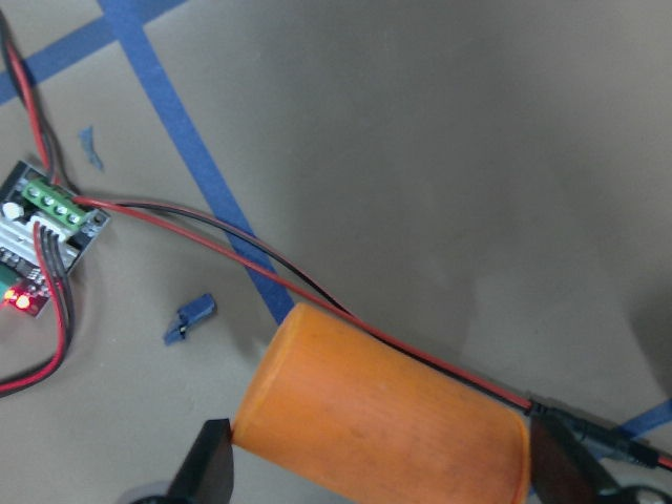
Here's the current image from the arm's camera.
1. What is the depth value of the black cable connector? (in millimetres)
200 mm
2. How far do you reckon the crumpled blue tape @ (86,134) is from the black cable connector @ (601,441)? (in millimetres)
237 mm
